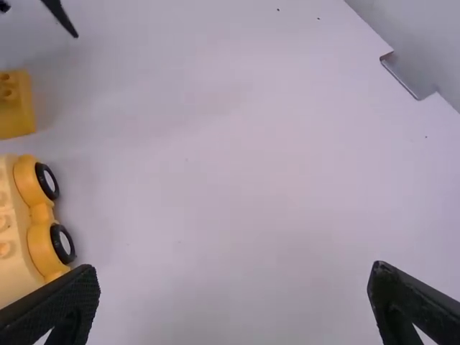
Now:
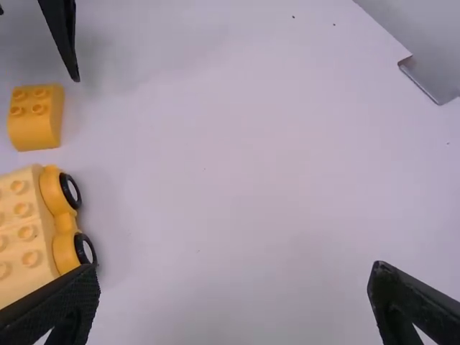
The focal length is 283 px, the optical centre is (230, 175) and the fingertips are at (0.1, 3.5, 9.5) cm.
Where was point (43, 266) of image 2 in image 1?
[16, 257]
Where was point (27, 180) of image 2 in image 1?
[1, 169]
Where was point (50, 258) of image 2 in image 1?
[24, 249]
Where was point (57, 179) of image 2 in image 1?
[32, 169]
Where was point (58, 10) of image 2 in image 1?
out of view
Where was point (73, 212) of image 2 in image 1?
[50, 203]
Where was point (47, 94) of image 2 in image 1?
[16, 80]
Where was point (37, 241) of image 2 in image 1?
[10, 231]
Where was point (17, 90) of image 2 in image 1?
out of view
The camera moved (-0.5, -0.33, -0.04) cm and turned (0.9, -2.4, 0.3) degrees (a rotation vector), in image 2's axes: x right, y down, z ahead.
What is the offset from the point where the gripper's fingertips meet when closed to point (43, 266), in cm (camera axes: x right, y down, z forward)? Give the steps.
Match in image 1: (16, 257)
Lens distortion: small
Corrected for the turn = (16, 257) rotated by (-0.9, 2.4, -0.3) degrees = (34, 260)
Disparity in x = 34 - 43 = -9 px, too small to triangulate
Estimated depth ~ 16.1 cm
Right of the camera ~ -10.8 cm
Down from the camera ~ 5.2 cm
Offset = (right, down, depth) - fingertips = (-10.8, 5.2, 16.1) - (0.1, 3.5, 9.5) = (-10.9, 1.7, 6.6) cm
Between the fingers? no
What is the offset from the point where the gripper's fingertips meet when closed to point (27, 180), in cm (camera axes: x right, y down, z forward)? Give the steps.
Match in image 1: (1, 169)
Lens distortion: small
Corrected for the turn = (1, 169) rotated by (-0.9, 2.4, -0.3) degrees = (20, 175)
Disparity in x = 20 - 27 = -7 px, too small to triangulate
Estimated depth ~ 18.1 cm
Right of the camera ~ -13.2 cm
Down from the camera ~ 0.3 cm
Offset = (right, down, depth) - fingertips = (-13.2, 0.3, 18.1) - (0.1, 3.5, 9.5) = (-13.3, -3.2, 8.6) cm
Between the fingers? no
